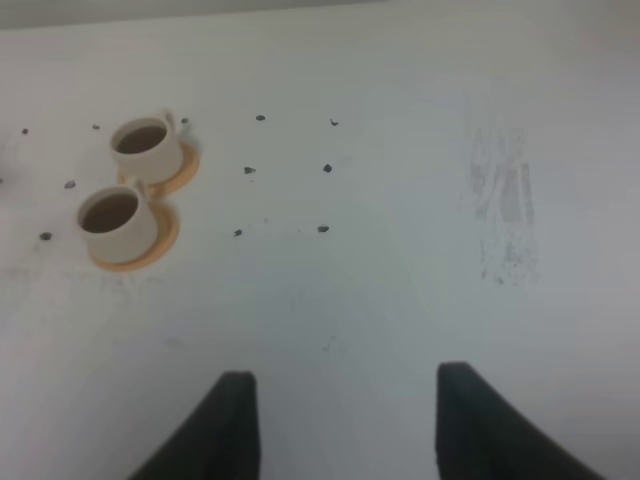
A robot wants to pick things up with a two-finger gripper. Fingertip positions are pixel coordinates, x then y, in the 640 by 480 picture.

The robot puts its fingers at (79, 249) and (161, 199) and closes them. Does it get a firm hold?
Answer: Yes

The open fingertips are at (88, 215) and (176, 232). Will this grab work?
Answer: Yes

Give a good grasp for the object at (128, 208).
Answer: [[77, 255], [165, 209]]

